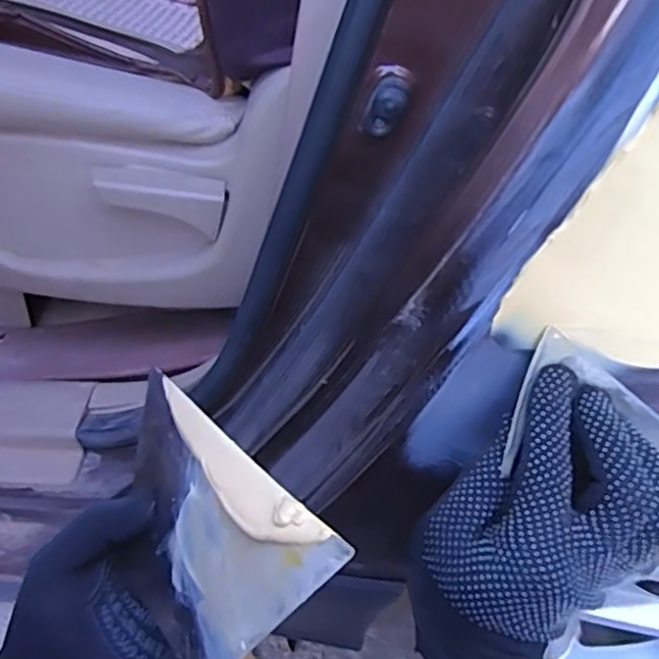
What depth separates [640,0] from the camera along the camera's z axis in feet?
0.847

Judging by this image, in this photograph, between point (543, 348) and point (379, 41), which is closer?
point (543, 348)

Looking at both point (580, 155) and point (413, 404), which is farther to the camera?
point (413, 404)

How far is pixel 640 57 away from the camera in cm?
26.0

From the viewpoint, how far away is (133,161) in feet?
1.908

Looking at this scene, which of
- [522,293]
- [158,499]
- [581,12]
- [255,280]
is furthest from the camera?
[255,280]

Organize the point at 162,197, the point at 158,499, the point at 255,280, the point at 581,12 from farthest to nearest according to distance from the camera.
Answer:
the point at 162,197 > the point at 255,280 > the point at 158,499 > the point at 581,12

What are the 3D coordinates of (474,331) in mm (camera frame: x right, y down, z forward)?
(74, 1, 339)

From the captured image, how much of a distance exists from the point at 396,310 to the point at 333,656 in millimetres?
694

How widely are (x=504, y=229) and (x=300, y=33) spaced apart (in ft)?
0.713

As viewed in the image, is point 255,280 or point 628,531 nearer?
point 628,531

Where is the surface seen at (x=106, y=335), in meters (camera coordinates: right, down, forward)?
(-0.262, 0.007, 0.778)

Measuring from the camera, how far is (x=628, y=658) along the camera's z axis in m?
0.657

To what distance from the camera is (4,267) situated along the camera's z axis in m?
0.667

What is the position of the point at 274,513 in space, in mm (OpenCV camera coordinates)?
(-24, 81, 290)

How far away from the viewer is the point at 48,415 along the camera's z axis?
2.188 ft

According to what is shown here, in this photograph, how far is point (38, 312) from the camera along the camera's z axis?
2.714ft

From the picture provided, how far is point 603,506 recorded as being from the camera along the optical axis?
322 mm

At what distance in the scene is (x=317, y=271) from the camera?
19.15 inches

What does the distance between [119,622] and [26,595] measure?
50mm

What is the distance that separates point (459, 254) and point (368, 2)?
14.0 cm

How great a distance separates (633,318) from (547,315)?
3.8cm

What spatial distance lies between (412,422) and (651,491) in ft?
0.418
